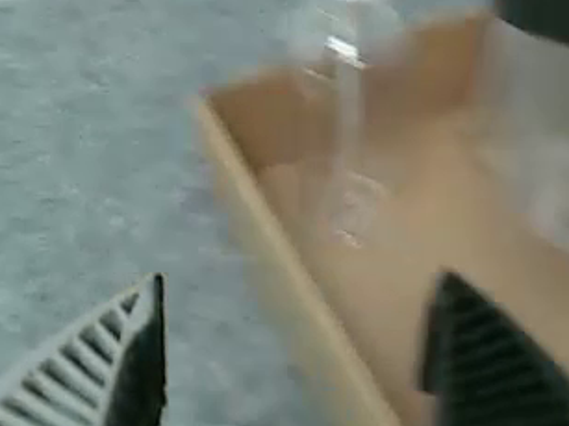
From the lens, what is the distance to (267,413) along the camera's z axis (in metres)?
0.277

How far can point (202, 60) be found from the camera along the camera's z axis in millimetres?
399

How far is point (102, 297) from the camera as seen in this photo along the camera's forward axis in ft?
1.012

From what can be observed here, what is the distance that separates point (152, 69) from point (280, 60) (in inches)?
2.42

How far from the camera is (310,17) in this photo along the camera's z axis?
0.261 m

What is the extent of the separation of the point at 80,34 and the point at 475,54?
196 mm

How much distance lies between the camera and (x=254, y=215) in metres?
0.270

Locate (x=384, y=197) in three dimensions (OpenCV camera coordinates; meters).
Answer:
(0.040, -0.006, 0.336)

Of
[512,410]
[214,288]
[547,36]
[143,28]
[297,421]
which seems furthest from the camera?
[143,28]

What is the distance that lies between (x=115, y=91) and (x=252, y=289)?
132mm

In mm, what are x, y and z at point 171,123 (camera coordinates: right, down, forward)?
(-51, -40, 370)

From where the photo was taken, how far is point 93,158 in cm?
35.7

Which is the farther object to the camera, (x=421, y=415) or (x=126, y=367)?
(x=421, y=415)

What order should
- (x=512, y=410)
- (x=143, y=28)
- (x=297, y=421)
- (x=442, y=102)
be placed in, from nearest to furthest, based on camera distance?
(x=512, y=410) < (x=297, y=421) < (x=442, y=102) < (x=143, y=28)

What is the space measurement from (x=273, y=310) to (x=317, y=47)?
92mm

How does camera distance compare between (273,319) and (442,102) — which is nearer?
(273,319)

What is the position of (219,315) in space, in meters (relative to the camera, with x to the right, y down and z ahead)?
(-0.023, 0.037, 0.303)

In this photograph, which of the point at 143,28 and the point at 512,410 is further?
the point at 143,28

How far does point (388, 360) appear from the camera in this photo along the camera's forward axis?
0.290 m

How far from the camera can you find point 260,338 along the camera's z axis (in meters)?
0.296

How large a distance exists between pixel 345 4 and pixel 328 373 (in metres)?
0.110

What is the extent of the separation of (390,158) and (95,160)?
126 mm

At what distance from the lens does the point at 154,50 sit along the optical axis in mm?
405
